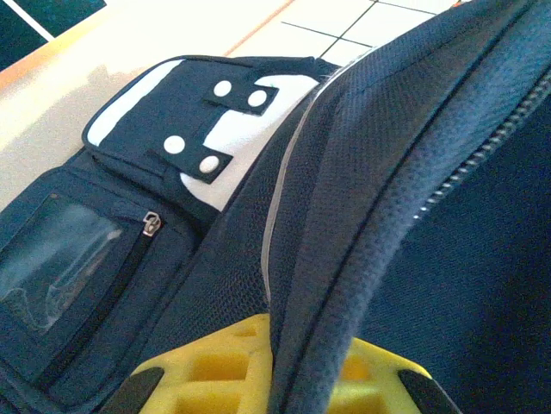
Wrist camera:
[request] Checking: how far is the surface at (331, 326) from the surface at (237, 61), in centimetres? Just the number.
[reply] 25.8
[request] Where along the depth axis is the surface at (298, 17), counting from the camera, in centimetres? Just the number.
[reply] 48.7
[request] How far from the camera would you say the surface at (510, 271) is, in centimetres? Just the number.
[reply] 16.7
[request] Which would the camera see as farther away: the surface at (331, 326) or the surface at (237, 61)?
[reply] surface at (237, 61)
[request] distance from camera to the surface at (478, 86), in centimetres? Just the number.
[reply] 6.1
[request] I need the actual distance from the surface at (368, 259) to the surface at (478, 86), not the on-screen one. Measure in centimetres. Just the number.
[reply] 3.7
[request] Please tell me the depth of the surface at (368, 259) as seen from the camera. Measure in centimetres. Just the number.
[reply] 5.6
